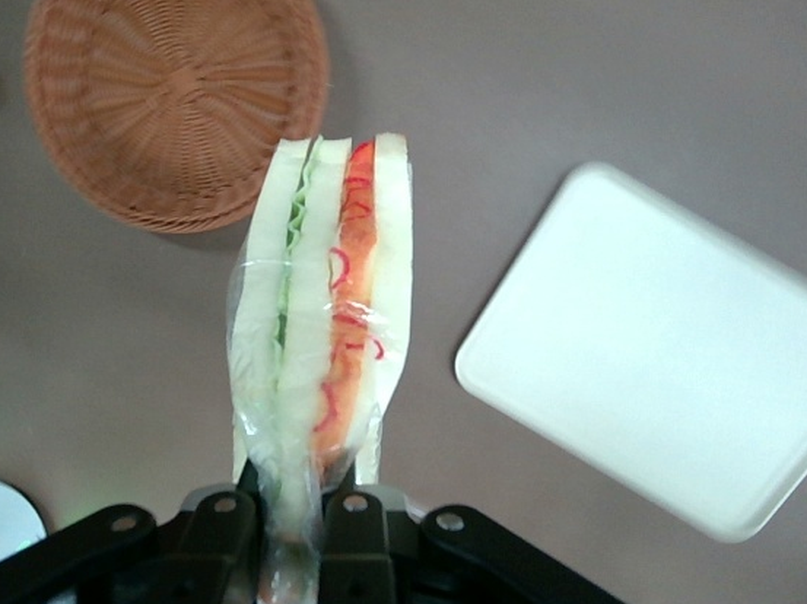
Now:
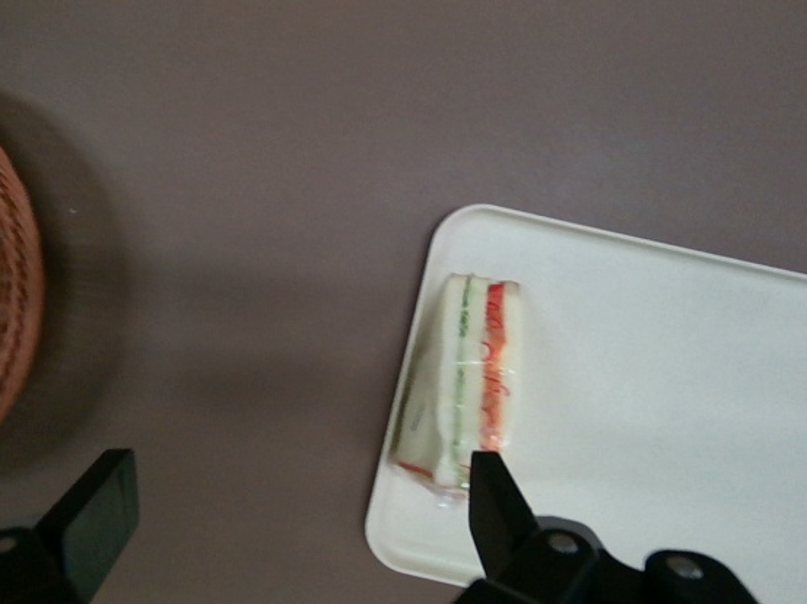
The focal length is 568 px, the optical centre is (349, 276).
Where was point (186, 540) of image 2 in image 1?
hidden
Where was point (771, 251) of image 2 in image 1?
[780, 256]
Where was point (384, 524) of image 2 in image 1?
[467, 358]
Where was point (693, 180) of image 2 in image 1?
[749, 193]
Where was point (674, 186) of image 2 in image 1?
[736, 193]
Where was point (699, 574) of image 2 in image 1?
on the gripper
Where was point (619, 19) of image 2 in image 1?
[743, 70]
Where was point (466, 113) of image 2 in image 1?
[618, 101]
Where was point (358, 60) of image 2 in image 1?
[559, 42]
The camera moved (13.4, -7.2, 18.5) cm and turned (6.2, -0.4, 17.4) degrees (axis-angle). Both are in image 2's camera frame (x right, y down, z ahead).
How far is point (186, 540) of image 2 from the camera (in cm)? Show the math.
In image 1: hidden, so can't triangulate
Estimated depth: about 41.8 cm
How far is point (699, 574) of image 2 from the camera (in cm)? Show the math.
In image 1: it moves with the camera, so can't triangulate
Estimated depth: about 9.2 cm
